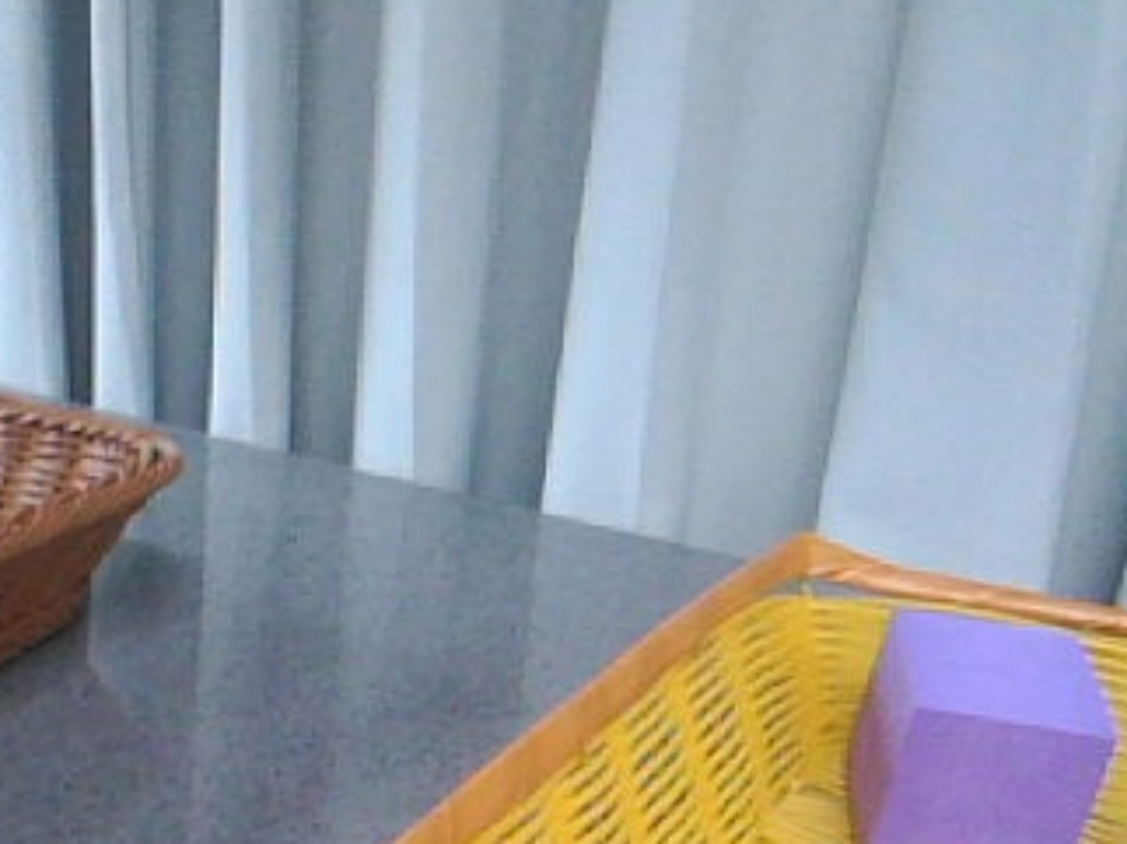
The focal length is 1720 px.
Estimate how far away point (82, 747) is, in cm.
56.3
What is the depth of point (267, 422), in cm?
87.6
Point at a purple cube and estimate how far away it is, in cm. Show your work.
Pixel: (985, 744)
Endpoints: (854, 731), (1102, 773)
Size in pixels = √((1102 − 854)² + (773 − 731)²) = 252 px
Actual size ≈ 7.6 cm
Distance from the camera = focal length × actual size ÷ size in pixels = 1720 × 7.6 ÷ 252 = 51.9 cm
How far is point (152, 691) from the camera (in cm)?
60.5
